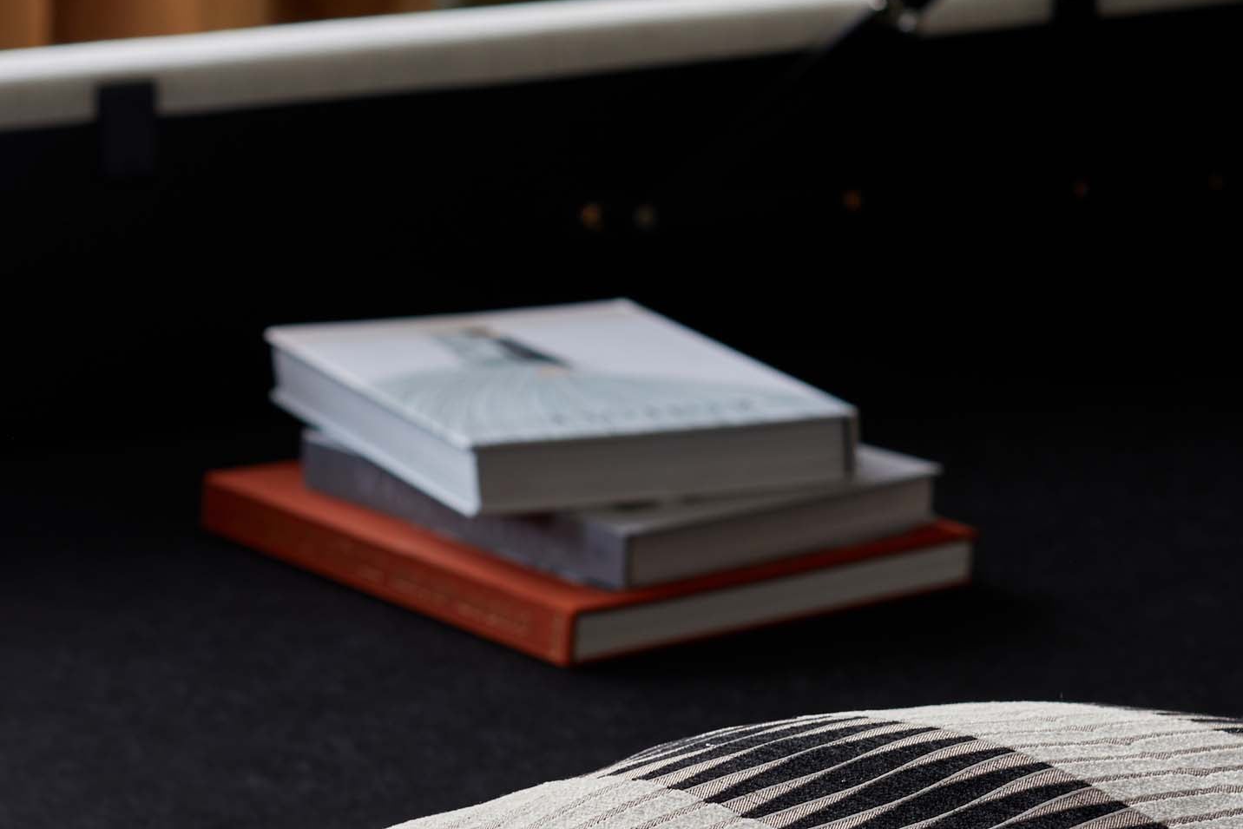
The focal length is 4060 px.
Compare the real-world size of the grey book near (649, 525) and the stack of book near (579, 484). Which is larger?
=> The stack of book.
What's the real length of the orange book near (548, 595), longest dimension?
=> 0.35 m.
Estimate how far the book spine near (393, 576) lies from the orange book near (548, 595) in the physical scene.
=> 0.10 m.
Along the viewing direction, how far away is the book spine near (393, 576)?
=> 1.82 m.
